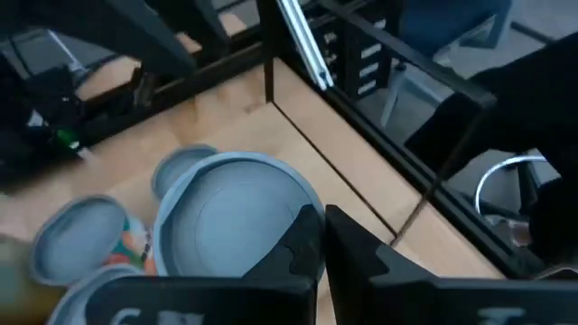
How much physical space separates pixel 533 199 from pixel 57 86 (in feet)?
4.136

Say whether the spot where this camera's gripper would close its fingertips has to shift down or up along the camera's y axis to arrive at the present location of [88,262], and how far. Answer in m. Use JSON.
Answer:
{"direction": "down", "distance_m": 0.045}

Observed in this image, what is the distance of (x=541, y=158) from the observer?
0.982 metres

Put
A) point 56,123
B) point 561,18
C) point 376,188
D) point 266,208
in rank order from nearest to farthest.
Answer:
point 266,208
point 376,188
point 56,123
point 561,18

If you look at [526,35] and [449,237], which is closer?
[449,237]

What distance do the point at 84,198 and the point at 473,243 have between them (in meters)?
0.331

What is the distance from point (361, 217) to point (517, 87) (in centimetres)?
57.8

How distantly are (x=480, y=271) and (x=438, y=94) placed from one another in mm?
1409

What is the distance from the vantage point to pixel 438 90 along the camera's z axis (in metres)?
1.494

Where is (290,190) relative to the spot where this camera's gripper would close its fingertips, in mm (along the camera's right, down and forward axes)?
(-11, -9, 8)

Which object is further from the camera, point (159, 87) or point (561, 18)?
point (561, 18)

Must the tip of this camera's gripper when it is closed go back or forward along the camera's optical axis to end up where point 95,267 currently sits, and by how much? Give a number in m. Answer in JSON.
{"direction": "forward", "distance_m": 0.077}

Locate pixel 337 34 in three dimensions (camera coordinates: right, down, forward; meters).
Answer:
(0.077, -0.221, 0.490)

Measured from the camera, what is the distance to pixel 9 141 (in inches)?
13.01

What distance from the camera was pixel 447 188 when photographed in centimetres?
29.6

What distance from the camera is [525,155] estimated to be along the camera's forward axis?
1.012 meters

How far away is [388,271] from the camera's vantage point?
61 mm

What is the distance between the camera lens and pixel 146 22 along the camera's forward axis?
0.115 m

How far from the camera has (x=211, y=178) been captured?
120 mm

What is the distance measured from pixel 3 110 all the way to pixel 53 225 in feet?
0.706

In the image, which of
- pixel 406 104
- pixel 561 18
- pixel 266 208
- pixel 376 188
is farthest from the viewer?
pixel 561 18

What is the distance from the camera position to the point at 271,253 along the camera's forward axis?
0.069 m

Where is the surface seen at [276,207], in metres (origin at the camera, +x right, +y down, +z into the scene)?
(-0.006, 0.017, 0.117)

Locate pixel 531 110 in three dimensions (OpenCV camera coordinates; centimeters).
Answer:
(47.3, -10.9, 57.0)

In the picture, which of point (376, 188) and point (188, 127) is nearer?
point (376, 188)

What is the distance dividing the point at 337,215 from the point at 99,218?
19.5 cm

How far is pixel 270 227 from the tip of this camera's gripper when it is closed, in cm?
2.0
